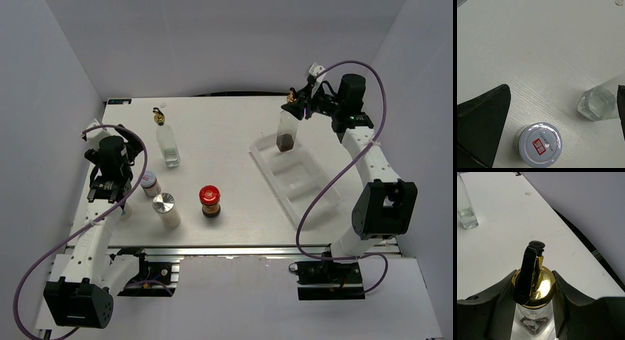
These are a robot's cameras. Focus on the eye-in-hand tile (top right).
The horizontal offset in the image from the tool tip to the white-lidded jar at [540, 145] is 0.036 m left.
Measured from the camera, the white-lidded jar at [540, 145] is 0.267 m away.
